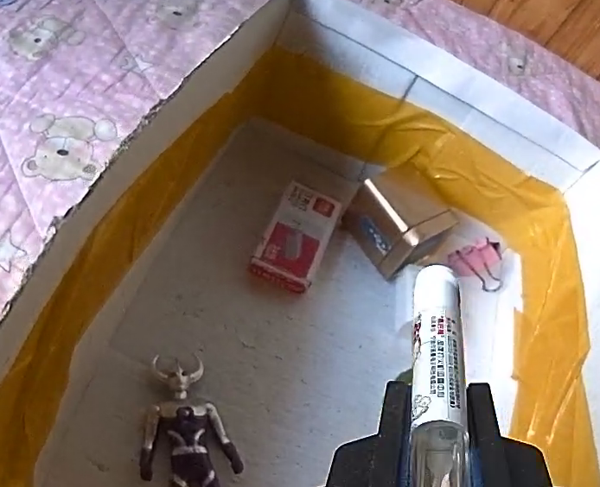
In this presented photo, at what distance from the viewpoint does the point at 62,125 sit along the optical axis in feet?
1.083

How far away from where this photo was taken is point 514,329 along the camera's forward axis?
12.62 inches

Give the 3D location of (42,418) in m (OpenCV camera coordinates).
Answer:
(-0.109, 0.068, 0.192)

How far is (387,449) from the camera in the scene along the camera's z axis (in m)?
0.088

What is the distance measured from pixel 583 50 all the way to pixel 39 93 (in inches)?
25.61

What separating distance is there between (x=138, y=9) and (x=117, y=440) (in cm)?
35.0

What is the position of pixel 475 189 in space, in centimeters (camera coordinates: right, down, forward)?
(11.9, -3.8, 35.0)

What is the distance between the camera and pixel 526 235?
0.351 m

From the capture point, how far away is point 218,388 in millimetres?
267

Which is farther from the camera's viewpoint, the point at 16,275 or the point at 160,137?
the point at 16,275

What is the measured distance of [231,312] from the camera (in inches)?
11.58

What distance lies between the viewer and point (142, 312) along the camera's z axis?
10.95 inches

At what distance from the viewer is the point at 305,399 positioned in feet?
0.908

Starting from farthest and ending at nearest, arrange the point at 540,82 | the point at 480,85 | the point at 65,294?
the point at 540,82 → the point at 480,85 → the point at 65,294

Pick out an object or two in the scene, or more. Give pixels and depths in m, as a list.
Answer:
- white marker pen (436, 354): 0.108 m
- red pack (295, 250): 0.312 m
- white cardboard box (591, 173): 0.297 m
- gold box (401, 224): 0.309 m
- pink clip (483, 268): 0.351 m

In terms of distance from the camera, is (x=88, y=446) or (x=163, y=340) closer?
(x=88, y=446)

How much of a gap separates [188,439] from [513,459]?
7.06 inches

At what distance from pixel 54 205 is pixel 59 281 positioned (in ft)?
0.473
